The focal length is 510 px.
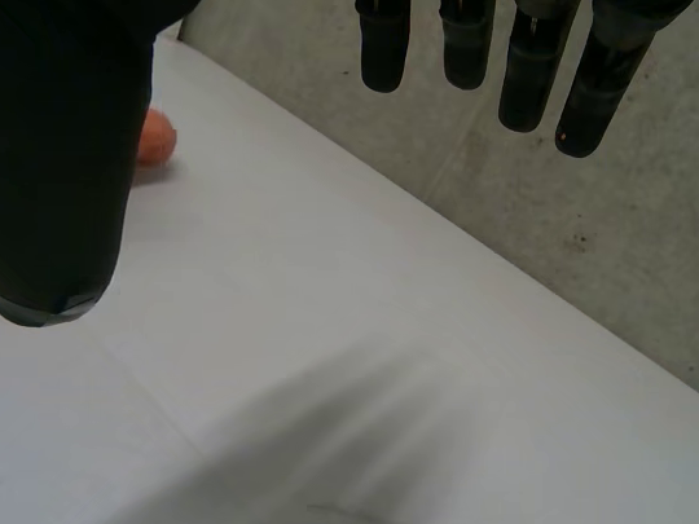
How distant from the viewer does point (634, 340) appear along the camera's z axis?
0.61 meters

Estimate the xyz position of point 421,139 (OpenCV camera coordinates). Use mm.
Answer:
(103, -175, 728)

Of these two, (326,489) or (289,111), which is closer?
(326,489)

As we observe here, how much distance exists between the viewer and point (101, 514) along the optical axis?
0.596ft

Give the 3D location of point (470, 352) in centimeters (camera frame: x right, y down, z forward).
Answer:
(9.7, 7.2, 40.3)

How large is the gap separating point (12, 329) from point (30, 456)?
0.229ft

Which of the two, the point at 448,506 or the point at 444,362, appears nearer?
the point at 448,506

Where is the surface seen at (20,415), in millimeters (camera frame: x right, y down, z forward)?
(-128, 60, 200)

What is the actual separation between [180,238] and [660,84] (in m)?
0.54

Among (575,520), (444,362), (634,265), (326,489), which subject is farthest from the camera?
(634,265)

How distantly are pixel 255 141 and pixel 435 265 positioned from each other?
0.876 ft

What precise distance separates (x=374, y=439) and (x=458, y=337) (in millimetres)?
166

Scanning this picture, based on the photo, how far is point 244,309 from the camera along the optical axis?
0.32 metres

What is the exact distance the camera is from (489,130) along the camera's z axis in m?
0.67

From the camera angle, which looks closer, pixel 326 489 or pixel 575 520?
pixel 326 489

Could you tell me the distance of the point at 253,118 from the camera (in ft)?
2.32

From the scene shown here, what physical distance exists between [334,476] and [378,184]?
20.30 inches

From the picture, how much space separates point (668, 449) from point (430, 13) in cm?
59.0

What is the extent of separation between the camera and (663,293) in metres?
0.59

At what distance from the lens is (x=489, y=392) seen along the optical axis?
1.194ft

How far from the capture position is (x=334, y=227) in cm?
49.9

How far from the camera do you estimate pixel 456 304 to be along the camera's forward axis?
0.47 m

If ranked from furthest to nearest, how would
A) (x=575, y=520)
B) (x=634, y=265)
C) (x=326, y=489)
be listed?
(x=634, y=265), (x=575, y=520), (x=326, y=489)
